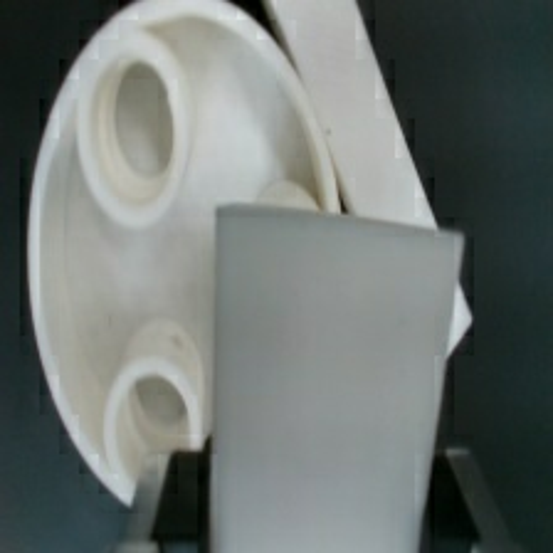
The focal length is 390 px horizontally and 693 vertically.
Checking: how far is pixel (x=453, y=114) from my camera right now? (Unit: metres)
Depth: 0.159 metres.

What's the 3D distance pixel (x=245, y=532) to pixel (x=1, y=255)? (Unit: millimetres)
It comes to 130 millimetres.

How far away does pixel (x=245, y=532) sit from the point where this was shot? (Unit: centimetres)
Its depth is about 7.4 centimetres.

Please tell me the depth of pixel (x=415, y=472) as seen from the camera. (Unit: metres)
I'd estimate 0.075 metres.

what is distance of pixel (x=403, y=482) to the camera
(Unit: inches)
Estimated at 3.0 inches.

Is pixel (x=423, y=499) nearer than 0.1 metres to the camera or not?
yes

